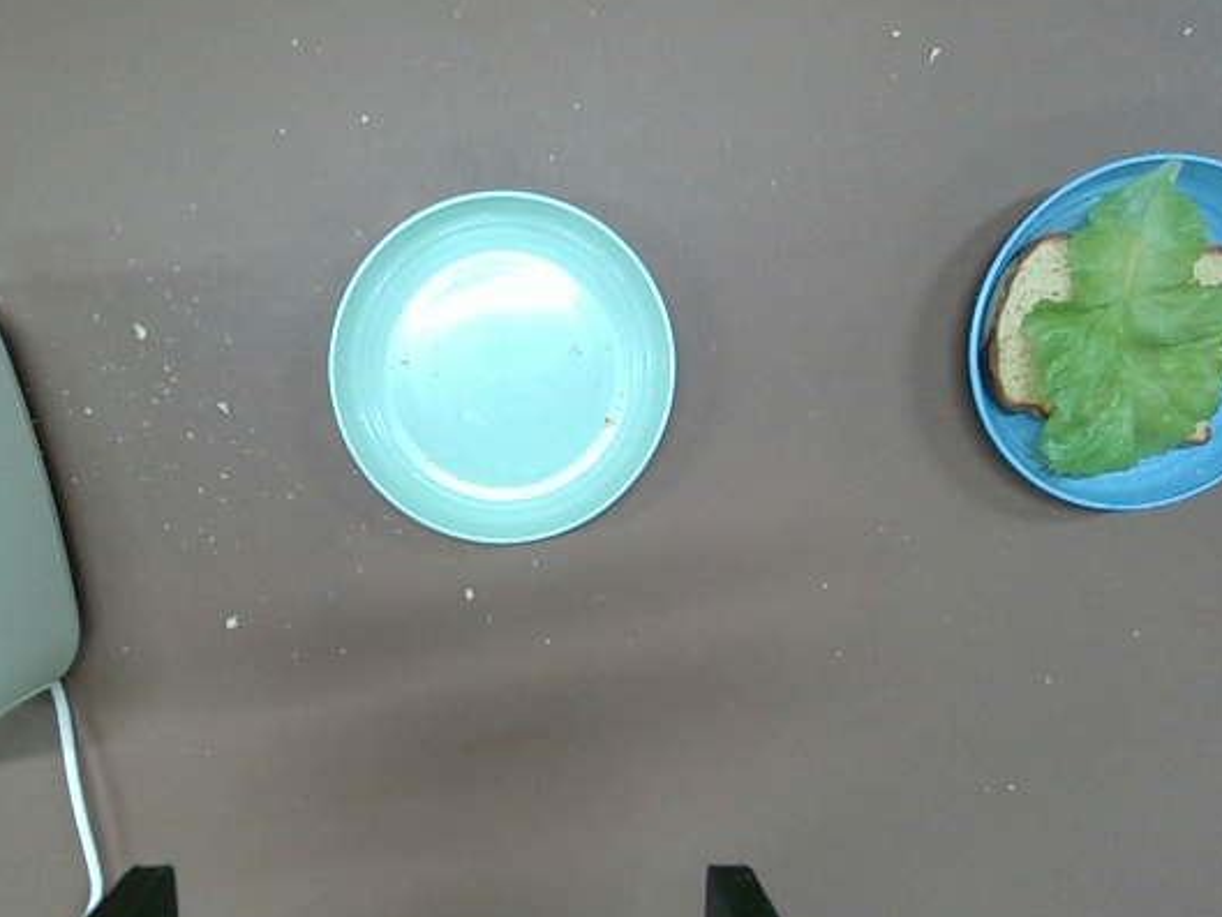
[INFO] estimated width of the blue plate seen at column 502, row 345: 19.7 centimeters
[INFO] the toast depth: 50.1 centimeters
